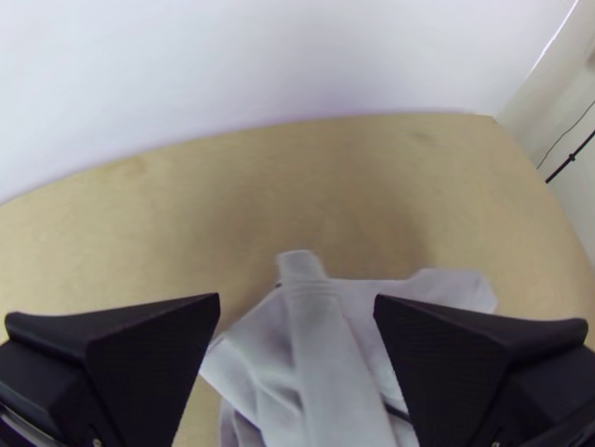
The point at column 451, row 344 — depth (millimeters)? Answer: 61
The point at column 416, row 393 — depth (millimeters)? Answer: 74
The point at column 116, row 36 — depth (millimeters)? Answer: 127
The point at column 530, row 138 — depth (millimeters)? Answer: 1069
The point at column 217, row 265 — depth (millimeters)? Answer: 169
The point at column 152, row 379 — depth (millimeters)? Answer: 59
